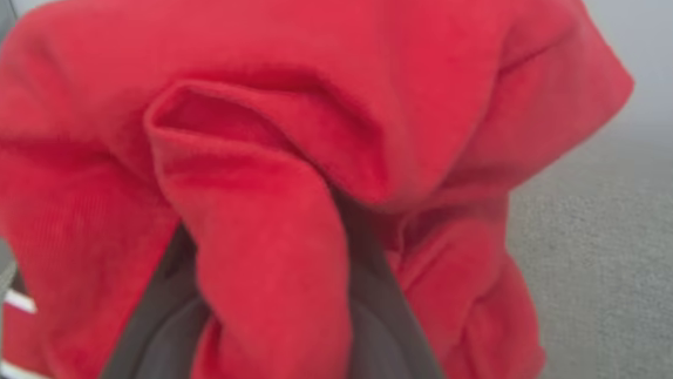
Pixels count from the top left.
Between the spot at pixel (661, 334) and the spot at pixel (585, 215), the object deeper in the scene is the spot at pixel (585, 215).
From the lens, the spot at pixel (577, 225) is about 0.342 meters away.
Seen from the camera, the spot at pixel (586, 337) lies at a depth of 0.288 meters.
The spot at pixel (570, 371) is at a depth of 0.275 meters.
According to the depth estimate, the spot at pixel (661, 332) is 0.293 meters from the camera.
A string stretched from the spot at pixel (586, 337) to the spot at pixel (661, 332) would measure 0.038 meters.
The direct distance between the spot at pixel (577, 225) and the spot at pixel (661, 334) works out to 0.073 meters.
